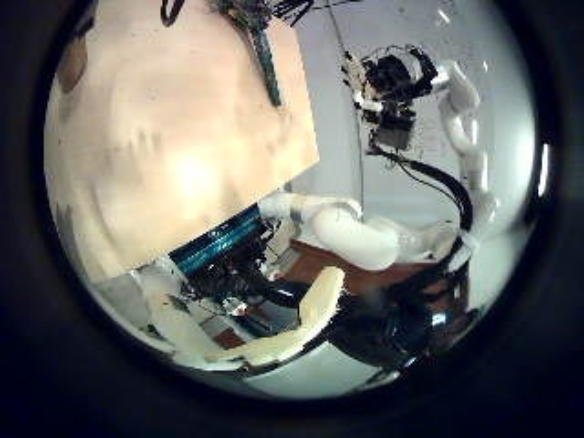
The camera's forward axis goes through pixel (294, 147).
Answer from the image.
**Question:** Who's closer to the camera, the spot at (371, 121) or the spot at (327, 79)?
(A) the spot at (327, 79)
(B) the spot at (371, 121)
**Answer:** (B)

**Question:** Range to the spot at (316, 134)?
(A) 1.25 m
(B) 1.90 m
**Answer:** (A)

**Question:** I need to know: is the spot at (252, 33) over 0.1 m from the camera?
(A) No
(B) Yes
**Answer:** (B)

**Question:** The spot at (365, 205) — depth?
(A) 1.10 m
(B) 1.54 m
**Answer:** (A)

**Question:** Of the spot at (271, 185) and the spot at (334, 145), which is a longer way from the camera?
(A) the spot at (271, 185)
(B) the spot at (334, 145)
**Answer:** (B)

